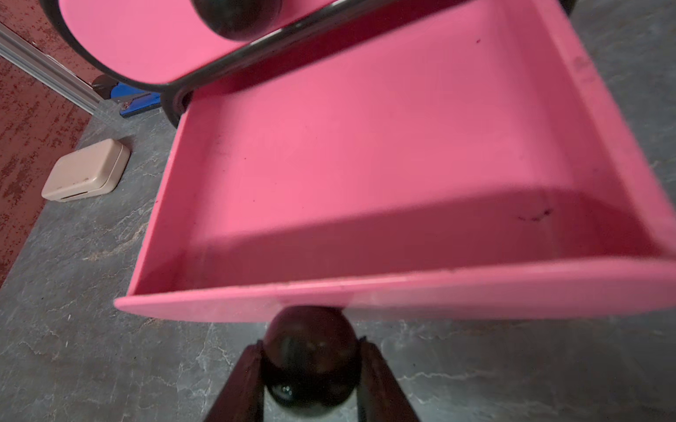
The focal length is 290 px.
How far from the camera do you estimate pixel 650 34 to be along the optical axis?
186mm

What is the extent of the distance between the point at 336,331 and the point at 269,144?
10.2cm

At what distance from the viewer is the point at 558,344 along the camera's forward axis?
0.496ft

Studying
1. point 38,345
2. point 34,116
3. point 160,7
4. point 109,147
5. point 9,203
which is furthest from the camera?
point 34,116

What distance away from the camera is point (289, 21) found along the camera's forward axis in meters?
0.109

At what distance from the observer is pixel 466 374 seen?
0.523ft

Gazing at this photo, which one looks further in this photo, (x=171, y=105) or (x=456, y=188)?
(x=171, y=105)

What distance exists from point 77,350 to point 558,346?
39.6cm

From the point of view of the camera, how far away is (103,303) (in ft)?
0.963

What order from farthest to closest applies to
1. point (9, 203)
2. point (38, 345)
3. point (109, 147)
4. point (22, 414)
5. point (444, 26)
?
point (9, 203)
point (109, 147)
point (38, 345)
point (22, 414)
point (444, 26)

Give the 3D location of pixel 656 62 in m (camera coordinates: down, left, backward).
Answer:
(-0.077, -0.175, -0.179)

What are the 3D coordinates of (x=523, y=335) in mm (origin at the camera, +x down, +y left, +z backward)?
(56, -88, -157)

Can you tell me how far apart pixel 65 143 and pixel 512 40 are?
750 mm

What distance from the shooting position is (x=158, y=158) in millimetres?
358

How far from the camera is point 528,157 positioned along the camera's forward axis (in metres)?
0.111

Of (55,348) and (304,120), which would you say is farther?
(55,348)

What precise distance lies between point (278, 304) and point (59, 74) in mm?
720

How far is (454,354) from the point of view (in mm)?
164

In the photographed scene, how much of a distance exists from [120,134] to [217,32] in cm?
47.2

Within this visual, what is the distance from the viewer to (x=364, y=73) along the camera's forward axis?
0.477ft

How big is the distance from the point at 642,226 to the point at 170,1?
0.498ft

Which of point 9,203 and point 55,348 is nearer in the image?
point 55,348

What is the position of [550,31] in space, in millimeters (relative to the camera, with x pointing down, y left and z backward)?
(-50, -62, -91)
